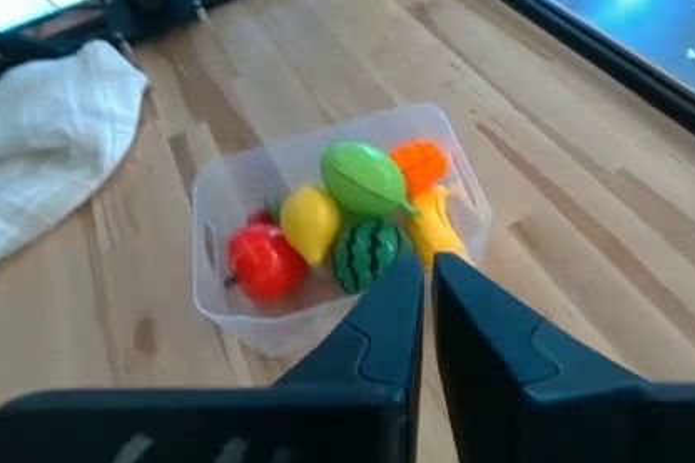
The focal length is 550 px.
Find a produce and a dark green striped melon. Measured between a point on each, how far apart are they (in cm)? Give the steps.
Produce: pixel (309, 211), depth ~ 38.9 cm
Dark green striped melon: pixel (373, 244), depth ~ 37.6 cm
Offset in the image plane ~ 5.1 cm
Depth offset = 38.9 - 37.6 = 1.3 cm
Distance = sqrt(offset in the image plane**2 + depth offset**2) = sqrt(5.1**2 + 1.3**2) = 5.3 cm
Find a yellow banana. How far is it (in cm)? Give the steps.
Pixel: (431, 231)
Opposite edges: (410, 236), (450, 223)
Apparent span = sqrt((450 - 410)**2 + (236 - 223)**2) = 42 px
True span ~ 3.1 cm
Distance = focal length * true span / apparent span = 550 * 3.1 / 42 = 40.6 cm
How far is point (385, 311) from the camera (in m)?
0.079
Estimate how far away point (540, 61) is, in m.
0.570
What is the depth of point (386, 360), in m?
0.064
